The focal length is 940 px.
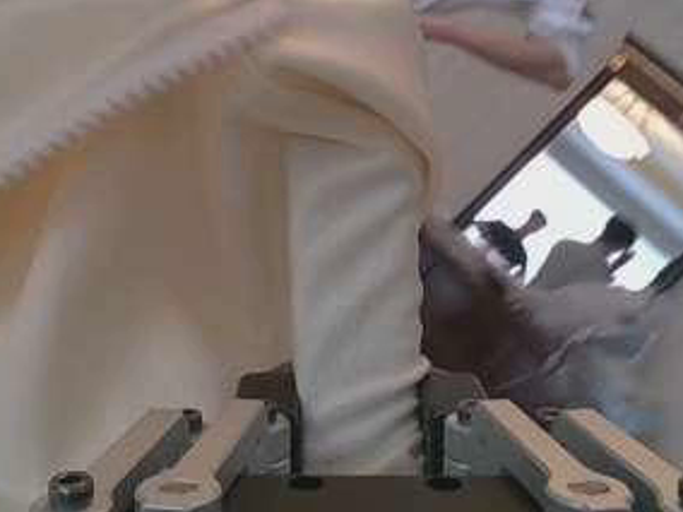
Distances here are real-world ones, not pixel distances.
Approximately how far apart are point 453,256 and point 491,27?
157.2cm

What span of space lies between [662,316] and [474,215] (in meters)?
0.77

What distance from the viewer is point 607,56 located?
11.214 feet

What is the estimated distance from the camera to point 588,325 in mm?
2862

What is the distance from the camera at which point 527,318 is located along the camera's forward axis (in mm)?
2970

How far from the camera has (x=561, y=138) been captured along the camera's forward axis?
11.189ft

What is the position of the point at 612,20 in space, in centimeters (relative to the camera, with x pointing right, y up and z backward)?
(99.0, 86.8, -343.2)

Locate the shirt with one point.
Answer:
[357, 243]

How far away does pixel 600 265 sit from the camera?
330.2 cm

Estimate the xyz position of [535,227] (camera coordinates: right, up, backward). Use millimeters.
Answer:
(684, 108, -3384)

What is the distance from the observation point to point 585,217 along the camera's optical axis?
10.968 ft

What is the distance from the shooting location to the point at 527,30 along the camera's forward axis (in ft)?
5.01

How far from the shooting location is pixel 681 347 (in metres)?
3.23
